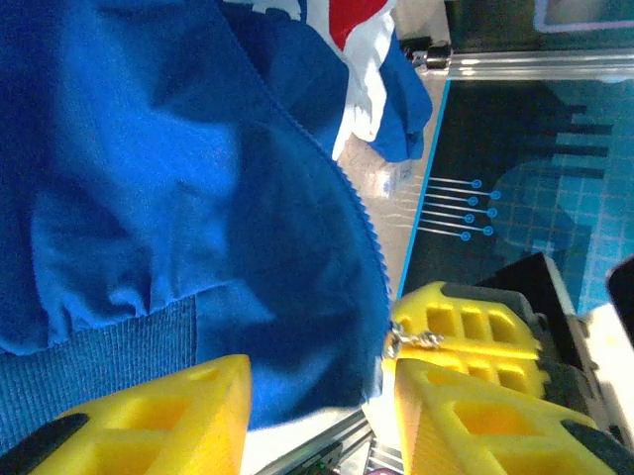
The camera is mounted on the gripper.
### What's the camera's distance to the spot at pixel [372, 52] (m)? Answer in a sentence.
Along the camera's viewing axis, the spot at pixel [372, 52] is 0.408 meters out.

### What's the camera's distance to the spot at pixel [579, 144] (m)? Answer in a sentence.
Along the camera's viewing axis, the spot at pixel [579, 144] is 0.714 meters out.

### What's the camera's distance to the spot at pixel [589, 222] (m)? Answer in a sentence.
Along the camera's viewing axis, the spot at pixel [589, 222] is 0.683 meters out.

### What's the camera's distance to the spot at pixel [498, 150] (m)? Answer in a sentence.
Along the camera's viewing axis, the spot at pixel [498, 150] is 0.776 meters out.

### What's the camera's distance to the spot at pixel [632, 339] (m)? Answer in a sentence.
Along the camera's viewing axis, the spot at pixel [632, 339] is 0.135 meters out.

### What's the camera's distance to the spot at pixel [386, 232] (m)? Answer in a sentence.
Along the camera's viewing axis, the spot at pixel [386, 232] is 0.598 meters out.

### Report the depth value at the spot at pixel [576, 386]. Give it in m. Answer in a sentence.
Measured from the camera, the spot at pixel [576, 386] is 0.128 meters away.

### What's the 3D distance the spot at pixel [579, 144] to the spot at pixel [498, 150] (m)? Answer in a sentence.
A straight line from the spot at pixel [579, 144] to the spot at pixel [498, 150] would be 0.137 meters long.

